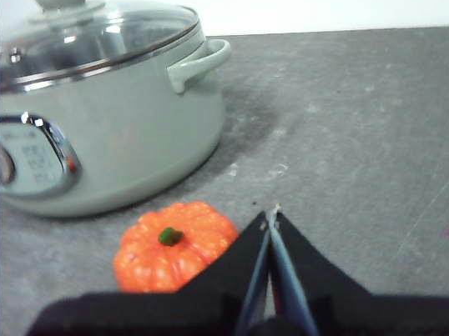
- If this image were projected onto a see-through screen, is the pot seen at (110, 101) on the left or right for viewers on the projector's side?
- left
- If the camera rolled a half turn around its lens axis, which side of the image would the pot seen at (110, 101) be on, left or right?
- right
